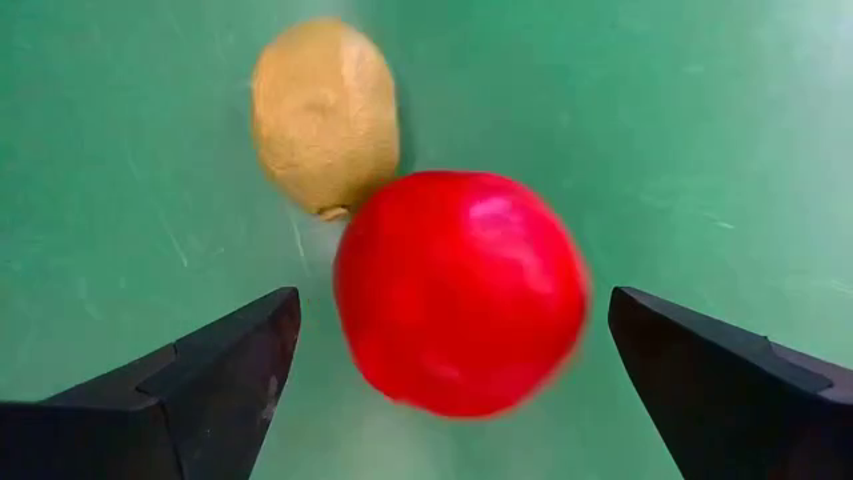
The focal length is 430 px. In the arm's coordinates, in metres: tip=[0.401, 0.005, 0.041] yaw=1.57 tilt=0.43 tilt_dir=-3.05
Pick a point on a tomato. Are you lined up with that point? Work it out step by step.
Tomato: at (459, 294)
Going straight down, the gripper lands at: (468, 313)
Gap right in the image ≈ -0.003 m
Gap up in the image ≈ 0.005 m
Image right, in the arm's axes = (cos(yaw), sin(yaw)) = (cos(1.57), sin(1.57)) = (0.001, 1.000)
Image up, in the arm's axes = (-sin(yaw), cos(yaw)) = (-1.000, 0.001)
Move = gap right * image right + gap up * image up = -0.003 * (0.001, 1.000) + 0.005 * (-1.000, 0.001) = (-0.005, -0.003) m
Goal = tip + move = (0.401, 0.005) + (-0.005, -0.003) = (0.396, 0.002) m
Length of the move = sqrt((-0.005)^2 + (-0.003)^2) = 0.006 m
Lined up (within 0.02 m)? 0.006 < 0.02, so yes
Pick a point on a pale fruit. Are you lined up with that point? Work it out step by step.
Pale fruit: at (327, 116)
Going straight down, the gripper lands at: (468, 313)
Gap right in the image ≈ -0.039 m
Gap up in the image ≈ 0.053 m
Image right, in the arm's axes = (cos(yaw), sin(yaw)) = (cos(1.57), sin(1.57)) = (0.001, 1.000)
Image up, in the arm's axes = (-sin(yaw), cos(yaw)) = (-1.000, 0.001)
Move = gap right * image right + gap up * image up = -0.039 * (0.001, 1.000) + 0.053 * (-1.000, 0.001) = (-0.053, -0.039) m
Goal = tip + move = (0.401, 0.005) + (-0.053, -0.039) = (0.348, -0.034) m
Length of the move = sqrt((-0.053)^2 + (-0.039)^2) = 0.066 m
Lined up (within 0.02 m)? 0.066 >= 0.02, so no
